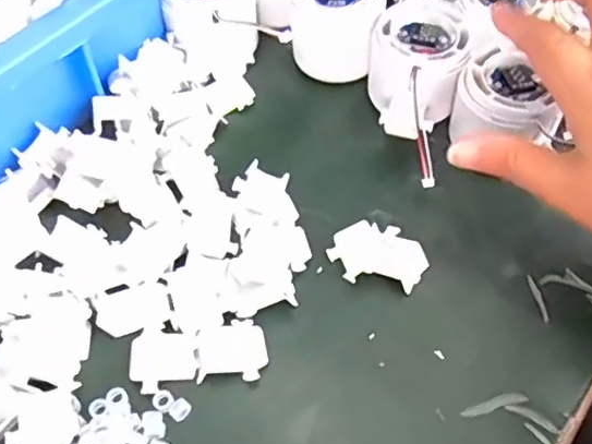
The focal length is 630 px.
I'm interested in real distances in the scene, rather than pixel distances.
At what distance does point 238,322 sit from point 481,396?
4.72 inches

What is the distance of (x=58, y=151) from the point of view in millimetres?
346

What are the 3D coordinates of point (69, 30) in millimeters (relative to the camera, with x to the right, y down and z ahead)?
(-115, -97, 328)

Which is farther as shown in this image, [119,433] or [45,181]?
[45,181]

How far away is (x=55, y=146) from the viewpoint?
0.35 m

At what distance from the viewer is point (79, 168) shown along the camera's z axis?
0.34 meters

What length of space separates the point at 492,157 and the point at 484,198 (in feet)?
0.19

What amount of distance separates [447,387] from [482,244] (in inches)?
3.41

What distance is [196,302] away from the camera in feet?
1.01

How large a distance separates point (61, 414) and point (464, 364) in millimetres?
184

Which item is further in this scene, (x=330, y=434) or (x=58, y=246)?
(x=58, y=246)

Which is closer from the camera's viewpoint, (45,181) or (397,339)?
(397,339)

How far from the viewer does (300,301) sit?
1.028 ft

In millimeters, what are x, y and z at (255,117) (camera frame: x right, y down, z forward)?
(-26, -70, 420)

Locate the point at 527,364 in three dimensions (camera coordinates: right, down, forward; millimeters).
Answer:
(111, 68, 292)

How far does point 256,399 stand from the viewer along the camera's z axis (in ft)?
0.94

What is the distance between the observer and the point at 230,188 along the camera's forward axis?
332 millimetres

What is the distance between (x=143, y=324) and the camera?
12.04 inches

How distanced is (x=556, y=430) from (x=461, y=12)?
0.24m

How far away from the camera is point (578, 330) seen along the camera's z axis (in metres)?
0.30

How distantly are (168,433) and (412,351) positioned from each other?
0.12 meters
